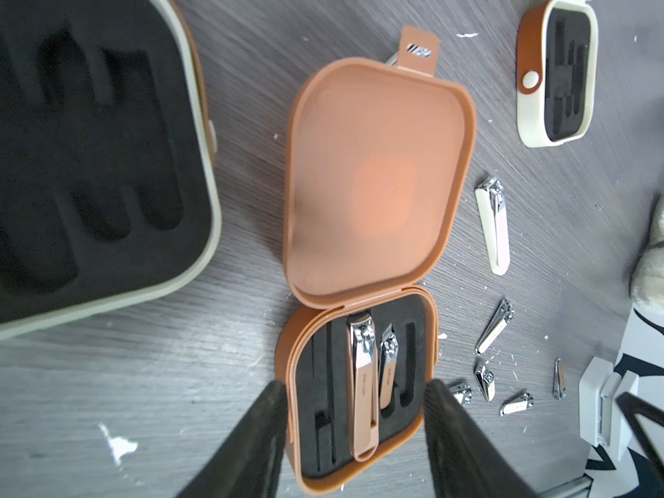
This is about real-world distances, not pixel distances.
Prompt: The point at (240, 364) to the point at (650, 121), how far?
Response: 27.2 inches

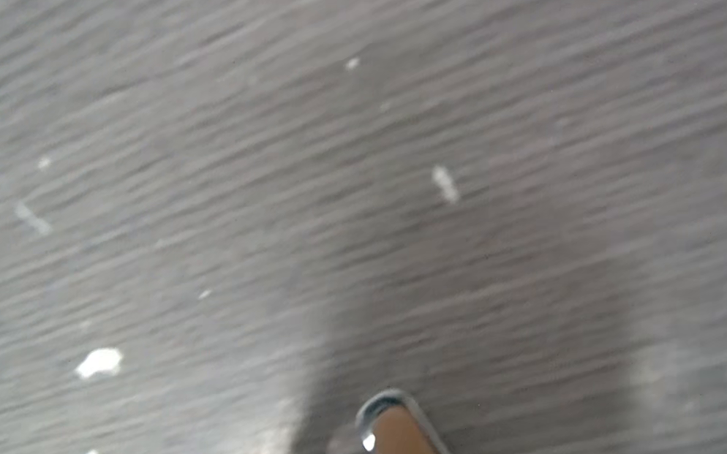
Prompt: The point at (60, 66) to the point at (465, 247), how far?
Response: 3.2 inches

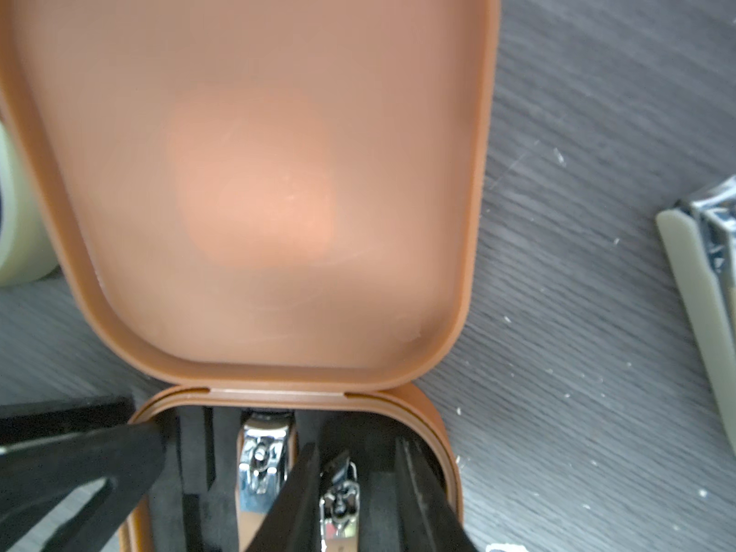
Prompt: The point at (397, 424) to the point at (660, 149), how far?
Response: 4.2 inches

